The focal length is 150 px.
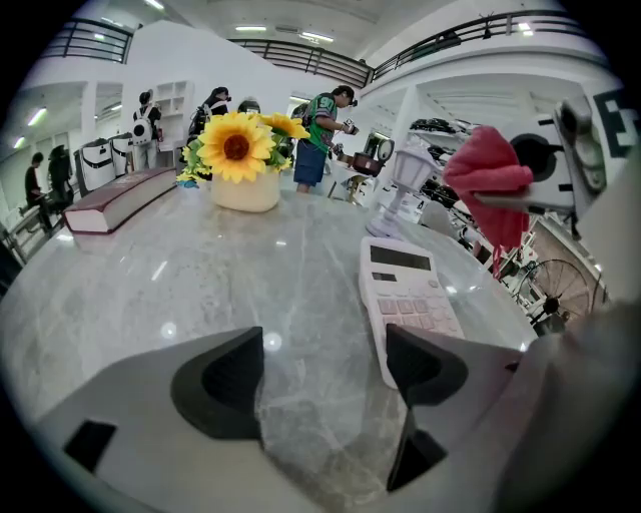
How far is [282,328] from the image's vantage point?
0.108m

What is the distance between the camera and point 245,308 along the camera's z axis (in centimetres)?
11.2

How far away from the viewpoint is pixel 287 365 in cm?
8.8

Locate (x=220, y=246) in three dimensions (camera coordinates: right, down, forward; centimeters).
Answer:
(-12.0, -0.9, 15.7)

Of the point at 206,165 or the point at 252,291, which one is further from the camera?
the point at 206,165

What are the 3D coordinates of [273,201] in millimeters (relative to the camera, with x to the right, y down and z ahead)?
(-90, -96, 259)

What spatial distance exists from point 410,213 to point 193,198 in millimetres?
2773

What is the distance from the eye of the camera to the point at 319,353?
10.0 cm

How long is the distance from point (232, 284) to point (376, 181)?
6.659ft

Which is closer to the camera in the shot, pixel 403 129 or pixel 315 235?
pixel 315 235

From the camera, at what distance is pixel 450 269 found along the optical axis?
27.2 cm

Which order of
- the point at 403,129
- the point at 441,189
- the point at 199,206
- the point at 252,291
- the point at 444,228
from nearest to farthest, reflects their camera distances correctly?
the point at 252,291 → the point at 199,206 → the point at 444,228 → the point at 441,189 → the point at 403,129

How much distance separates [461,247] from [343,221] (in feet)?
1.631

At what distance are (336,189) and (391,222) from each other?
2009mm

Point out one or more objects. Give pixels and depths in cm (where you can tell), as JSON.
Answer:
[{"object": "dark red book", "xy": [120, 197]}, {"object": "calculator", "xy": [407, 291], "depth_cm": 14.4}]

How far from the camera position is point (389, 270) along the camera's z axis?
0.157 m

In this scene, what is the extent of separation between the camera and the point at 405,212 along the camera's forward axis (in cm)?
232.8

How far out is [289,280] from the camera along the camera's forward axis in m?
0.149
